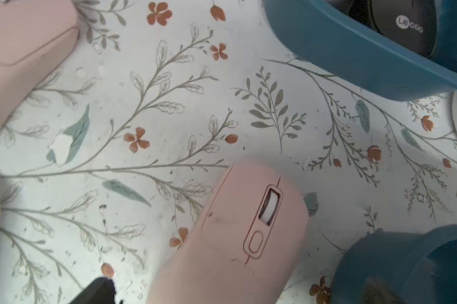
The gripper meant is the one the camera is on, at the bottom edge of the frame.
**Question:** How far left/right must the TCP travel to sit in line with the black mouse near column 394, row 5? Reply in plain English.
**Answer:** It's 4.3 inches right.

**Question:** Lateral shift needed to align the end effector with the pink mouse near column 218, row 286? Reply in plain English.
**Answer:** Best guess: 0.4 inches left.

**Question:** how far ahead along the gripper direction is the pink mouse near column 218, row 286
Reply in plain English.
**Answer:** 1.2 inches from the fingertips.

**Question:** How much should the hand move up or down, in its own frame, to line up with the black mouse near column 394, row 5? Reply in plain English.
**Answer:** Move 2.8 inches up.

